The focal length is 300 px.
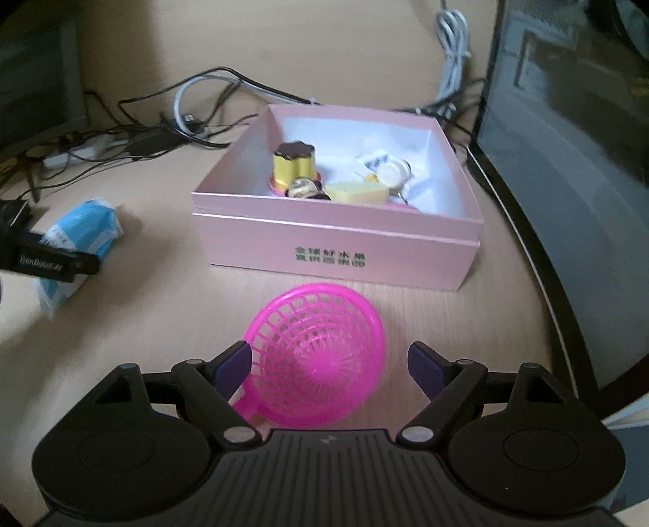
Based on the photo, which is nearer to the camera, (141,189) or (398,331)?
(398,331)

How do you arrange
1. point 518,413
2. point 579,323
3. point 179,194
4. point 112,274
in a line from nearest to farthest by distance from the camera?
point 518,413
point 579,323
point 112,274
point 179,194

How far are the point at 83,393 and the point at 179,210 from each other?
0.18 meters

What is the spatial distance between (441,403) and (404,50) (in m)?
0.38

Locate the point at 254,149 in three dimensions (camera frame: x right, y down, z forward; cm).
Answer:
(-6.6, -12.2, 24.9)

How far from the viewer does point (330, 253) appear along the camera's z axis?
0.630 ft

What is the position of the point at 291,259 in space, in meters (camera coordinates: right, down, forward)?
(-0.023, -0.018, 0.201)

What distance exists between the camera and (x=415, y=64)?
0.29 m

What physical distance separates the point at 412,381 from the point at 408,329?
0.115 ft

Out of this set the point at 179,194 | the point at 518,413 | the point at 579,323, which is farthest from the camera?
the point at 179,194

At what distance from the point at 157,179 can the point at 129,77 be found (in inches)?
8.03

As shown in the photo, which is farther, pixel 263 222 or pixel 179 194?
pixel 179 194

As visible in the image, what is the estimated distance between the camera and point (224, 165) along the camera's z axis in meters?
0.20

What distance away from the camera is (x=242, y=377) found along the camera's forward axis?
0.12 m

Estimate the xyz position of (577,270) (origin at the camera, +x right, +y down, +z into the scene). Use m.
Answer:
(0.162, -0.010, 0.148)

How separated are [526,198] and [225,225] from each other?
0.24 metres

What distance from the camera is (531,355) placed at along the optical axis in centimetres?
17.0

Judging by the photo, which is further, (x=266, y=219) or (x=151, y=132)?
(x=151, y=132)

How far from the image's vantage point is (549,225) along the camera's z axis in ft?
0.59

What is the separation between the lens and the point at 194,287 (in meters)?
0.20

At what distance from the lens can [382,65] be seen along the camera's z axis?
11.56 inches

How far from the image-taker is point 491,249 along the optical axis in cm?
23.4

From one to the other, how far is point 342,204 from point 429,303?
0.09 m
